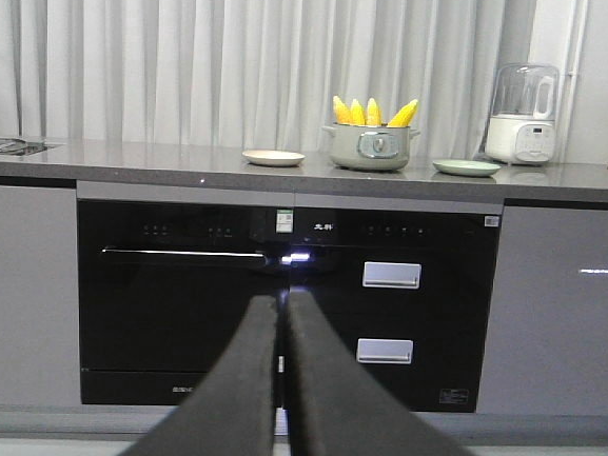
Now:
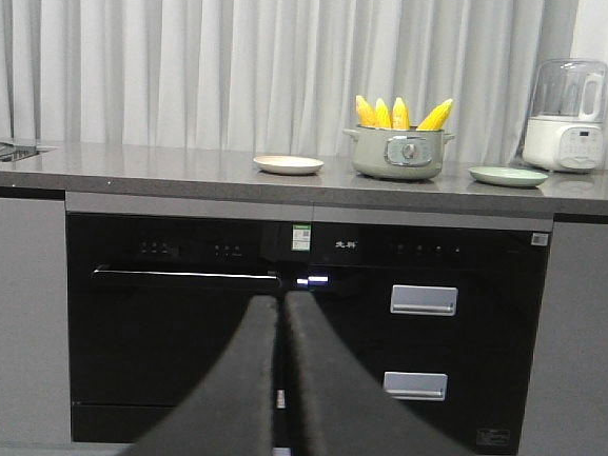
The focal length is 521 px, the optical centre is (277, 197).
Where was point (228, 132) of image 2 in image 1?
[219, 129]
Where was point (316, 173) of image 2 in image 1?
[298, 165]
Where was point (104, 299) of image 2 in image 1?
[111, 276]
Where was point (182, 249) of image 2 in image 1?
[180, 231]
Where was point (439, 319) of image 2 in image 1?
[406, 292]
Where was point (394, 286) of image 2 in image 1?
[366, 263]
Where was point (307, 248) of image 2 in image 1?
[289, 229]
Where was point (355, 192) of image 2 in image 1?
[332, 180]
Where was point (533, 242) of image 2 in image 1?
[486, 224]
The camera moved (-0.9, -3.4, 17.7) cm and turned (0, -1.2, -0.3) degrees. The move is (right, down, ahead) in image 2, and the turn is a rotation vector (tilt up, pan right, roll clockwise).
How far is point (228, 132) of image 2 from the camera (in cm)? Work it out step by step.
Match in image 1: (219, 129)
Lens distortion: small
With the camera's turn undone = (219, 129) rotated by (0, 1.2, 0.3) degrees = (230, 129)
Disparity in y = 129 - 132 = -3 px, too small to triangulate
Estimated depth ≈ 183.2 cm
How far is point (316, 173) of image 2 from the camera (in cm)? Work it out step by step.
Match in image 1: (298, 165)
Lens distortion: small
With the camera's turn undone = (298, 165) rotated by (0, 1.2, 0.3) degrees = (309, 165)
Disparity in y = 165 - 173 = -8 px, too small to triangulate
Estimated depth ≈ 142.4 cm
